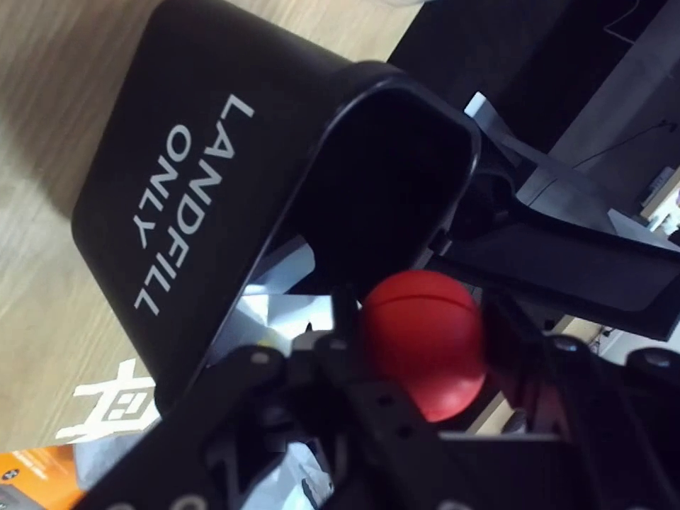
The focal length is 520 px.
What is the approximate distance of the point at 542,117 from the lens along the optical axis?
2429 mm

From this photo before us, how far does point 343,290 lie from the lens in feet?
0.532

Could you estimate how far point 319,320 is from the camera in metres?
0.276

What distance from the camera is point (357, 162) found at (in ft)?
1.037

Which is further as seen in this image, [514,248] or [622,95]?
[622,95]

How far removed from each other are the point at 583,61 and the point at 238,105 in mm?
2567

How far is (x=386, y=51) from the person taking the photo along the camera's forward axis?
0.420 m

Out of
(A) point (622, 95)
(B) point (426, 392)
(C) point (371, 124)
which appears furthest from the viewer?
(A) point (622, 95)

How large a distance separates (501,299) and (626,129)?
267.7 centimetres

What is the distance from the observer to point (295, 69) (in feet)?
0.665

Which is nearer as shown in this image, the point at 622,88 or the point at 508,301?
the point at 508,301

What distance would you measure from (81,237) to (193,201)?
0.115 metres

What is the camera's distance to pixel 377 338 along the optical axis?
5.87 inches

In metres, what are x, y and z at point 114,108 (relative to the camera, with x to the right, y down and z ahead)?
(-0.129, -0.084, 0.295)

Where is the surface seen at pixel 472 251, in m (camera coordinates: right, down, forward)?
(0.282, -0.007, 1.111)

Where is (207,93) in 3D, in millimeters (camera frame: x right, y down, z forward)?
(-59, -73, 233)

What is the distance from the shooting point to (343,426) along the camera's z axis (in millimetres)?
102

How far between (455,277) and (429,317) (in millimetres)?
936

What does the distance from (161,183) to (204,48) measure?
2.61 inches

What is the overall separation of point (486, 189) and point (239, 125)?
3.927 ft

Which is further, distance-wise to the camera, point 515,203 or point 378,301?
point 515,203

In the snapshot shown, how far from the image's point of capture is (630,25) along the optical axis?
7.839 feet

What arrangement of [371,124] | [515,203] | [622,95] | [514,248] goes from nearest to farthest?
1. [371,124]
2. [514,248]
3. [515,203]
4. [622,95]
